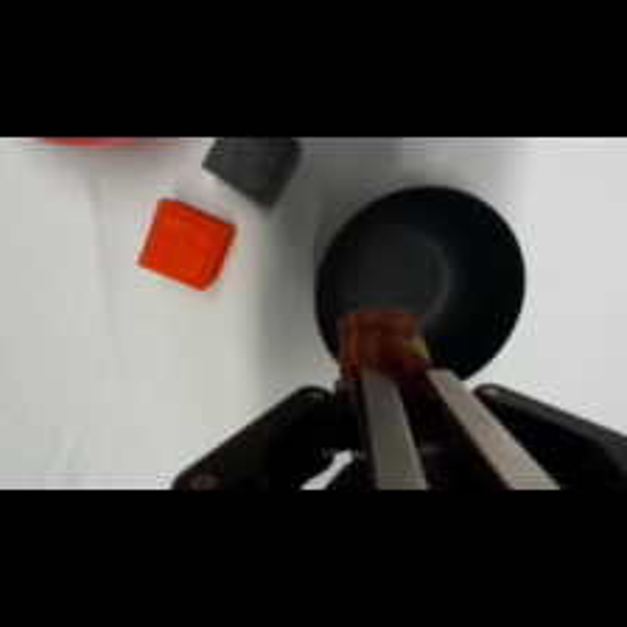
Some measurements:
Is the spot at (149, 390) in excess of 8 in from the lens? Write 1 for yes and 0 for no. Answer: 1
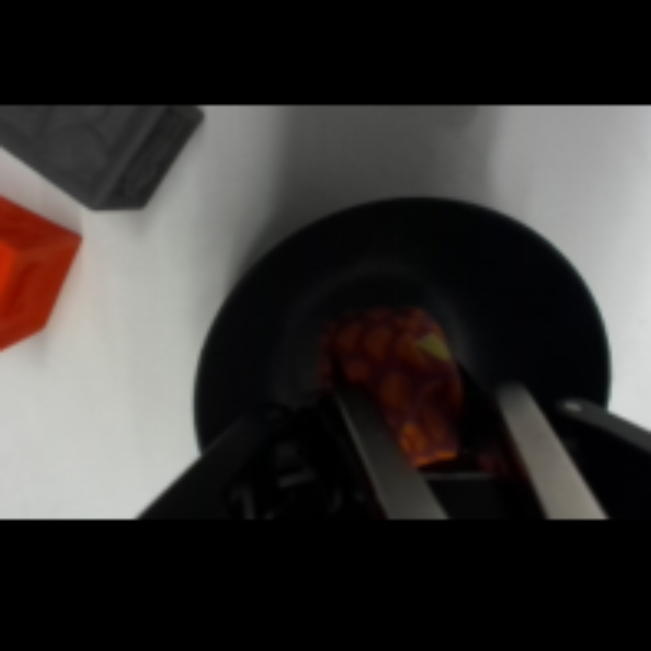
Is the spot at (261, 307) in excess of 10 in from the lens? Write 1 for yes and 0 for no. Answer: 0
